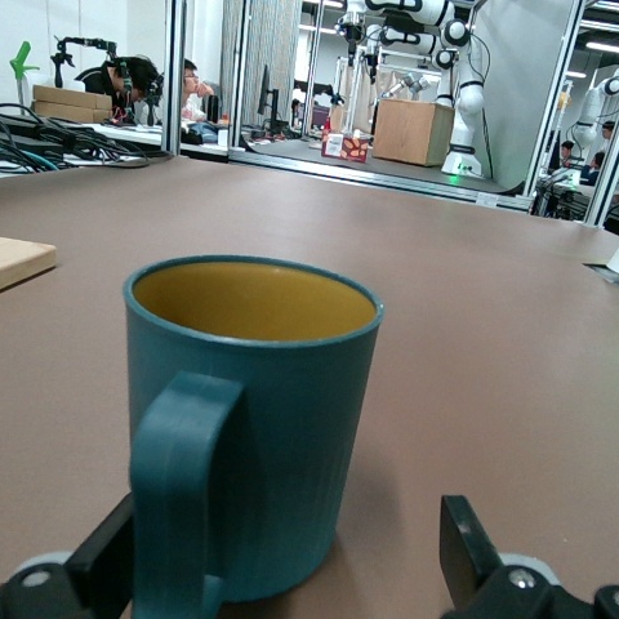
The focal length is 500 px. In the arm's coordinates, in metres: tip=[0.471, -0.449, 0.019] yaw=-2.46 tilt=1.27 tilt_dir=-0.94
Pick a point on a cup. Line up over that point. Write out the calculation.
Cup: at (253, 421)
Spot straight below the gripper: (289, 574)
Gap right in the image ≈ -0.016 m
Gap up in the image ≈ -0.018 m (as if seen from straight overhead; perspective puts the point's pixel above the landing spot)
Image right, in the arm's axes = (cos(yaw), sin(yaw)) = (cos(-2.46), sin(-2.46)) = (-0.777, -0.630)
Image up, in the arm's axes = (-sin(yaw), cos(yaw)) = (0.630, -0.777)
Move = gap right × image right + gap up × image up = -0.016 × (-0.777, -0.630) + (-0.018) × (0.630, -0.777) = (0.001, 0.024) m
Goal = tip + move = (0.471, -0.449) + (0.001, 0.024) = (0.472, -0.425) m
Distance to move = √(0.001² + 0.024²) = 0.024 m
Lined up before moving (within 0.02 m)? 0.024 ≥ 0.02, so no
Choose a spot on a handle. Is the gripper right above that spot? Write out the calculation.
Handle: at (179, 484)
Spot straight below the gripper: (289, 574)
Gap right in the image ≈ -0.028 m
Gap up in the image ≈ -0.043 m (as if seen from straight overhead; perspective puts the point's pixel above the landing spot)
Image right, in the arm's axes = (cos(yaw), sin(yaw)) = (cos(-2.46), sin(-2.46)) = (-0.777, -0.630)
Image up, in the arm's axes = (-sin(yaw), cos(yaw)) = (0.630, -0.777)
Move = gap right × image right + gap up × image up = -0.028 × (-0.777, -0.630) + (-0.043) × (0.630, -0.777) = (-0.005, 0.051) m
Goal = tip + move = (0.471, -0.449) + (-0.005, 0.051) = (0.466, -0.398) m
Distance to move = √((-0.005)² + 0.051²) = 0.051 m
Lined up (within 0.02 m)? 0.051 ≥ 0.02, so no
